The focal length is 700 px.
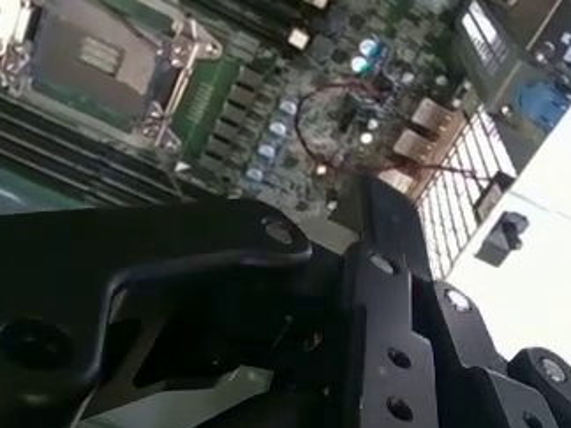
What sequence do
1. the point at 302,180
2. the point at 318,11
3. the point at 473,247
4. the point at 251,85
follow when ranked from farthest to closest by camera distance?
the point at 302,180 > the point at 251,85 > the point at 318,11 > the point at 473,247

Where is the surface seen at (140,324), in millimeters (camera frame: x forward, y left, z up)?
(93, 19, -15)

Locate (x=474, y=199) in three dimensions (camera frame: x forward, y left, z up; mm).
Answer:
(233, -65, 5)

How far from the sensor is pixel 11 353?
0.237ft

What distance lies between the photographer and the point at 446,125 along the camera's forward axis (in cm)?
32.6

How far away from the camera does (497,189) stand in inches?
8.31

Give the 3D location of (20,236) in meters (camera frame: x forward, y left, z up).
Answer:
(0.085, 0.031, -0.003)

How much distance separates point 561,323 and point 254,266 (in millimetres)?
380

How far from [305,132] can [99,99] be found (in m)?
0.103

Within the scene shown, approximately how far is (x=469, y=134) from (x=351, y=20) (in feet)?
0.262

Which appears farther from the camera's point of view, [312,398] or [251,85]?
[251,85]

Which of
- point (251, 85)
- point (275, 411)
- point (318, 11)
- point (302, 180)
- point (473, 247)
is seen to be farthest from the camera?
point (302, 180)

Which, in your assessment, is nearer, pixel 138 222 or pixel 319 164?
pixel 138 222

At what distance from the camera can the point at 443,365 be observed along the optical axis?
0.106 meters

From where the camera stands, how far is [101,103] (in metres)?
0.357

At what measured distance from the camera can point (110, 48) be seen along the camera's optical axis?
344mm

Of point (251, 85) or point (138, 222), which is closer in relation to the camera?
point (138, 222)

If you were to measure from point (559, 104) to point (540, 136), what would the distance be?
0.074 ft

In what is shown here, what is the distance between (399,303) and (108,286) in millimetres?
43

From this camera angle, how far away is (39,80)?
0.354 metres

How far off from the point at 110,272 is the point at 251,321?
2.8 cm

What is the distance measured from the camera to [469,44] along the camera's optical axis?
28.2 cm

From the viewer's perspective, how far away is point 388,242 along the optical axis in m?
0.129
